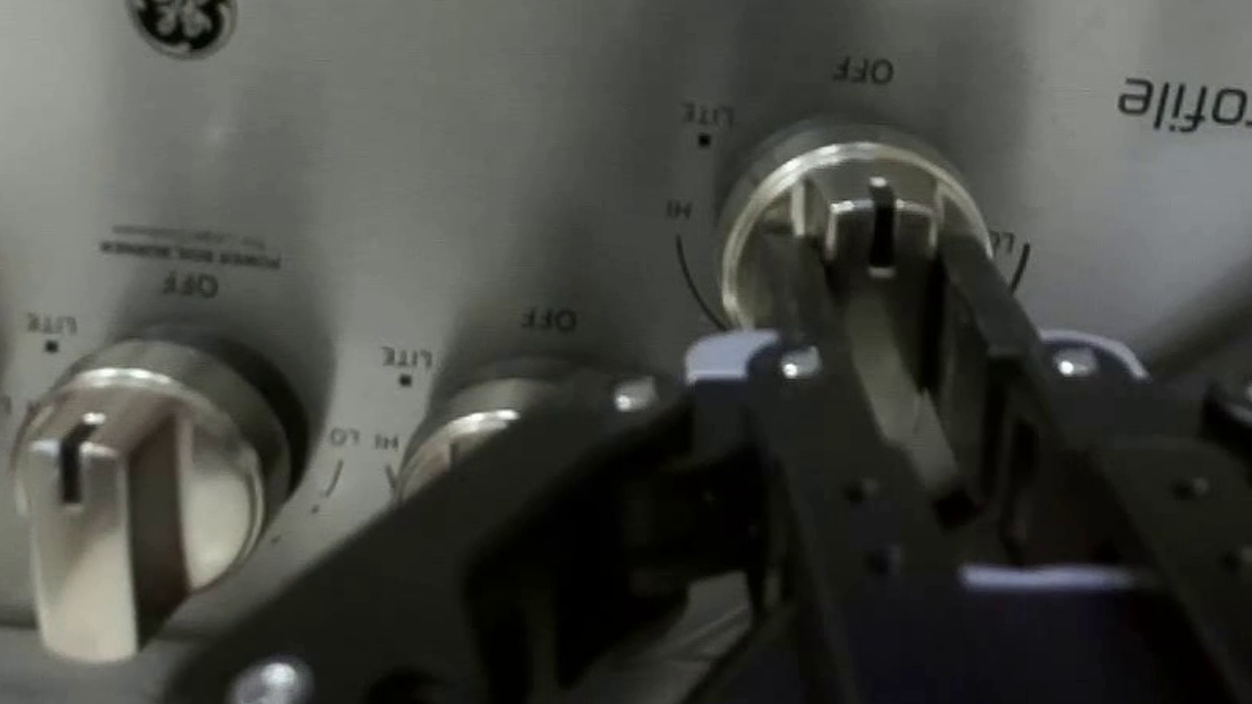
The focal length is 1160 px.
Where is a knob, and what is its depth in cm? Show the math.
Location: (160, 442)
Edges: (56, 386), (220, 578)
Size in the image = sqrt((220 - 56)^2 + (578 - 386)^2) = 253 px
Actual size ≈ 4.1 cm
Distance = focal length * actual size / size in the image = 1160 * 4.1 / 253 = 18.8 cm
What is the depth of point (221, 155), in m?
0.19
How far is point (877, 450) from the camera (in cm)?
10.4
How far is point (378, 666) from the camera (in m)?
0.08
